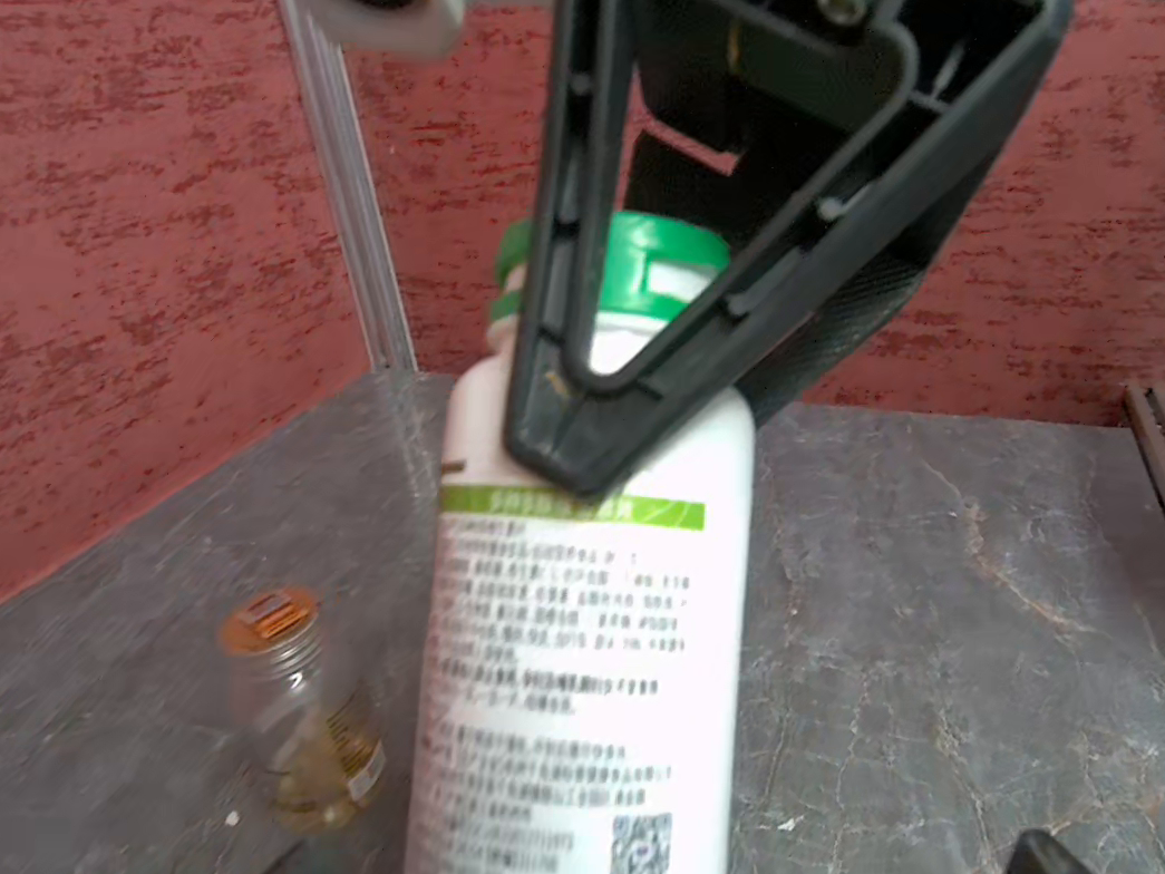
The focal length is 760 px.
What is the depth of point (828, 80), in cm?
9.9
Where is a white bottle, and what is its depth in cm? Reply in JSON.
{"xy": [578, 700], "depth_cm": 9.6}
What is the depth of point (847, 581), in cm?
44.7
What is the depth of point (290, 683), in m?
0.299
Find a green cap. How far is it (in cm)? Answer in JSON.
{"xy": [651, 241], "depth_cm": 11.0}
